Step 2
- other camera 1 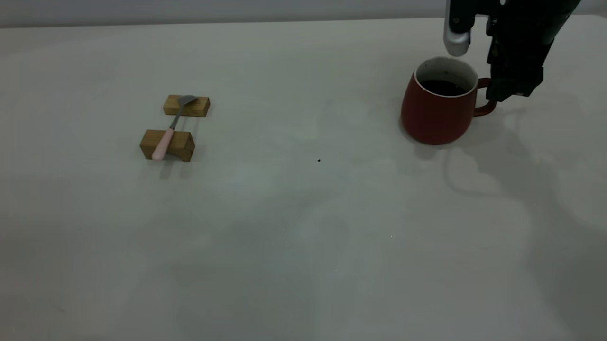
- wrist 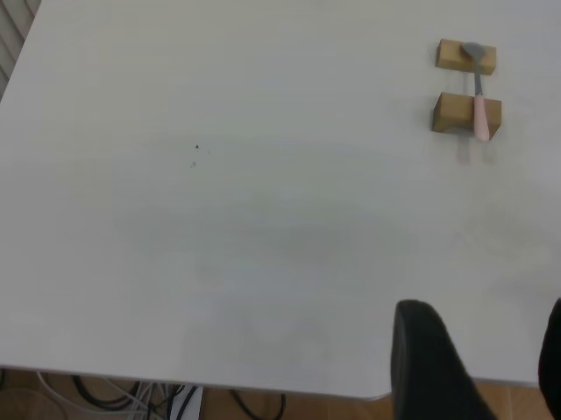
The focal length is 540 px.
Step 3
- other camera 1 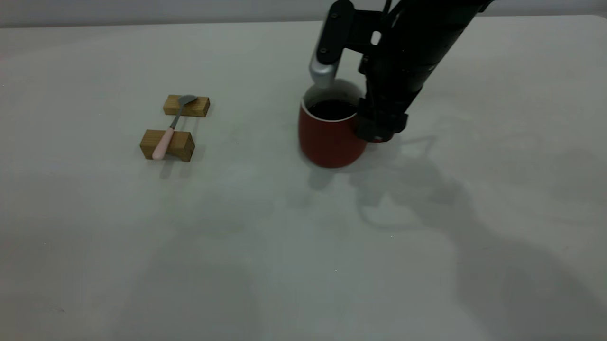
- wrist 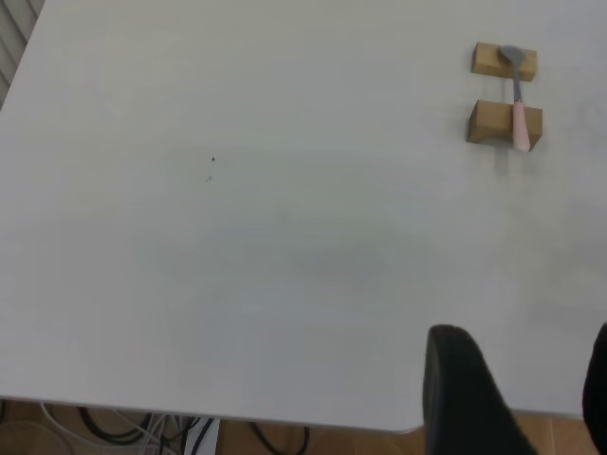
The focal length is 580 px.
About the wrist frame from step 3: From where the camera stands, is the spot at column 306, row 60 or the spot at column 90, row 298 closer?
The spot at column 90, row 298
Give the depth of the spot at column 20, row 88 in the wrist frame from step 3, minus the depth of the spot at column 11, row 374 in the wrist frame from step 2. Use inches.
-26 in
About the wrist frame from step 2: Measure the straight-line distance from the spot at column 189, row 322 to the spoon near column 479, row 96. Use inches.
Approximately 14 in
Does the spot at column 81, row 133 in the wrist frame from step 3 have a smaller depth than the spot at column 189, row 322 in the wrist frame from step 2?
No
